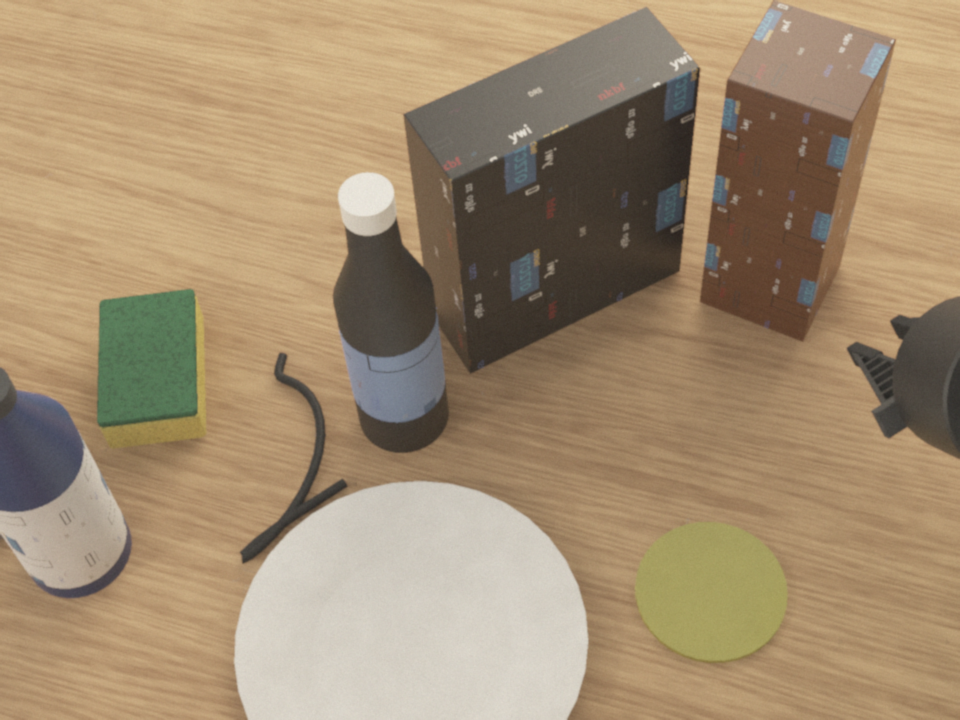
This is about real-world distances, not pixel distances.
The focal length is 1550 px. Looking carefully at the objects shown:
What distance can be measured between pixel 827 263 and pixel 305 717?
435 millimetres

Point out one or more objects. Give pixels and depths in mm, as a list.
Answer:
- box [791, 165]: 914 mm

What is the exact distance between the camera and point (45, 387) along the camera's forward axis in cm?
105.7

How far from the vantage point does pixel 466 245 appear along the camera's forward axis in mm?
930

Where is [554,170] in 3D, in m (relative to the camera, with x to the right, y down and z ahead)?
(0.044, -0.112, 0.917)

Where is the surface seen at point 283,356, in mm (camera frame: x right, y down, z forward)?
(-133, -2, 1054)

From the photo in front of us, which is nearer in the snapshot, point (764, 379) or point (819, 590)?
point (819, 590)

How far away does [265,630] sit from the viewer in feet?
3.080

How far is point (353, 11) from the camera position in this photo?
1.237 meters

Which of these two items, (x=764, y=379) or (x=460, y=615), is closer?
(x=460, y=615)

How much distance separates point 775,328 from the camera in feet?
3.443

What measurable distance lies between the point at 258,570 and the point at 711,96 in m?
0.496

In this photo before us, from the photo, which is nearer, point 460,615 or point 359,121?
point 460,615

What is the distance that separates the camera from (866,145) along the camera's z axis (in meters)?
0.955

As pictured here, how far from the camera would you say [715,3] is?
1223 mm

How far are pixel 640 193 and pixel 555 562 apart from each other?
0.238 metres

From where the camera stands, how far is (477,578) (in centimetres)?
96.0

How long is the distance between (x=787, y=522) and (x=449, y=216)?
0.946ft
